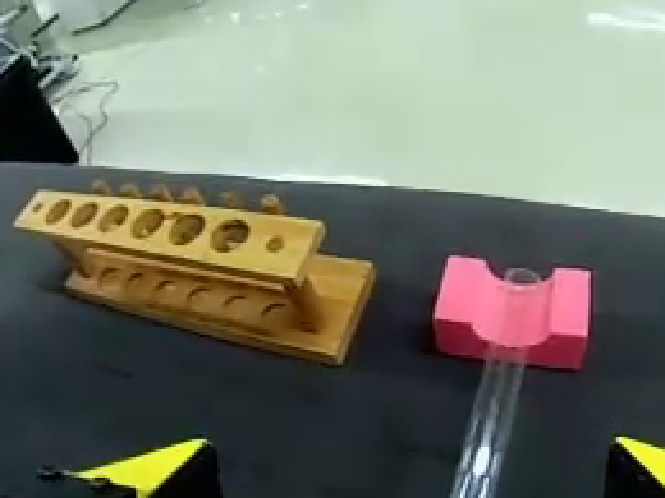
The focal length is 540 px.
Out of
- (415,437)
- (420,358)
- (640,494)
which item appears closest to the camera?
(640,494)

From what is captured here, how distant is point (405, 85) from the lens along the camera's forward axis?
6.456ft

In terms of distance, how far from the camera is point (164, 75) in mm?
2497

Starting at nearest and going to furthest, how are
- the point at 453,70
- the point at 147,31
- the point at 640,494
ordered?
1. the point at 640,494
2. the point at 453,70
3. the point at 147,31

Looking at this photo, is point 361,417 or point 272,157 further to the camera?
point 272,157

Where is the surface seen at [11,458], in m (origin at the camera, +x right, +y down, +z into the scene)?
(-0.234, 0.143, 0.313)

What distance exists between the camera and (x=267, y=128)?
196.9 centimetres

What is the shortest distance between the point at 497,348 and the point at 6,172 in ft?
1.988

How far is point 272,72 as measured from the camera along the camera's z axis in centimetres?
224.5

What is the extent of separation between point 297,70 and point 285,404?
2099 mm

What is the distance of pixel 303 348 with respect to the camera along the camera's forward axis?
307mm

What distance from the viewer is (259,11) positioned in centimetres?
276.7

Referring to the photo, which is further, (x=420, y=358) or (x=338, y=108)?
(x=338, y=108)

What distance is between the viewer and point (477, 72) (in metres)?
1.931

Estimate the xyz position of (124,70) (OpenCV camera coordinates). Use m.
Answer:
(-1.171, -0.966, 2.706)

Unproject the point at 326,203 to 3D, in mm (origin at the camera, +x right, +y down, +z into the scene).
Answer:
(-5, -34, 398)

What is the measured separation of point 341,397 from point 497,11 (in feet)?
7.846

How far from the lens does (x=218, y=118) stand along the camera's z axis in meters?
2.095

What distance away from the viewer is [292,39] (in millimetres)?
2429

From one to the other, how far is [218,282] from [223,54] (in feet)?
7.850

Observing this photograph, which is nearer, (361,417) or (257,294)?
(361,417)

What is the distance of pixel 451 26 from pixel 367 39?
0.378 meters

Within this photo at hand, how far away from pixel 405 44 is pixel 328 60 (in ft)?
1.090
